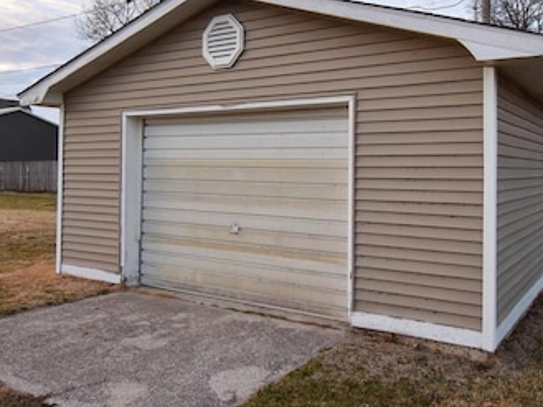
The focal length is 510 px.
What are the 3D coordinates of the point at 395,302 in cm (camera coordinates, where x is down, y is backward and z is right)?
(86, -452, 110)

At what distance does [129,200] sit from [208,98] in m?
1.72

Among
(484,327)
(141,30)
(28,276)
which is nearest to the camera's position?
(484,327)

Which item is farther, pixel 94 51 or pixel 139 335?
pixel 94 51

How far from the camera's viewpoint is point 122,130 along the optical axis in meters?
6.42

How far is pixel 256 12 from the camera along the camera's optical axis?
5.20 m

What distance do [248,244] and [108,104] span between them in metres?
2.67

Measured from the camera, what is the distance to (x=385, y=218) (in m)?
4.54

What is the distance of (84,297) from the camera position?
6073 millimetres

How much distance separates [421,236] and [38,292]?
4.48 m

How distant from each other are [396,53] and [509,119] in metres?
1.22

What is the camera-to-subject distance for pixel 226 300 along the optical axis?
578cm

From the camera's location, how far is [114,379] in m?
3.80

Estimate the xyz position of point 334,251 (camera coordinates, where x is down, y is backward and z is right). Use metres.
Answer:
(0.45, -4.98, 0.62)

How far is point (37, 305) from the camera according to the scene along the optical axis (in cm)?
573

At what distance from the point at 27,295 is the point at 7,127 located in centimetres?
3011

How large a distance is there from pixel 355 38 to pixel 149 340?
10.7 ft

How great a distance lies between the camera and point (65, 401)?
348 cm

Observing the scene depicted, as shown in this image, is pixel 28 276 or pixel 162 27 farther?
pixel 28 276

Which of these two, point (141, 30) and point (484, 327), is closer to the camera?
point (484, 327)

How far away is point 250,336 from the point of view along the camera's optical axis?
462 cm

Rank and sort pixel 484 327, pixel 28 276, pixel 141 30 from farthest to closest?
pixel 28 276 > pixel 141 30 > pixel 484 327

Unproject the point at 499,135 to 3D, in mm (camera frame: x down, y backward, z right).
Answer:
(-575, -4160, 1929)
